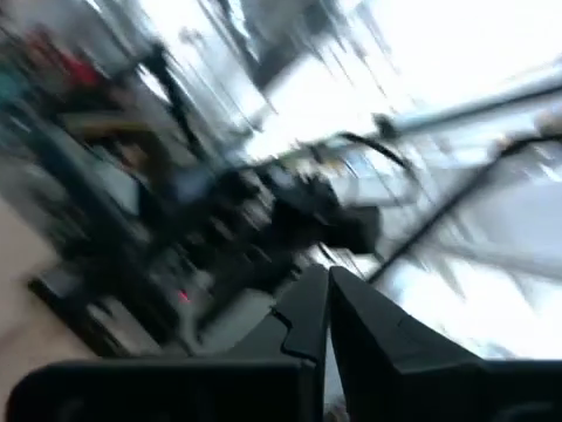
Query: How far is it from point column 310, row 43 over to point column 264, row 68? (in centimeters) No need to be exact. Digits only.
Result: 33
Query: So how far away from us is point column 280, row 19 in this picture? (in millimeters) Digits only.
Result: 2345
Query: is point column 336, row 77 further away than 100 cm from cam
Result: Yes.
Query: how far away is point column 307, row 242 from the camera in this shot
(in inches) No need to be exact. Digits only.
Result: 17
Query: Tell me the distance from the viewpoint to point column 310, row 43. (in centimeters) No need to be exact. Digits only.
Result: 234
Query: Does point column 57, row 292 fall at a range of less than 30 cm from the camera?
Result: No.
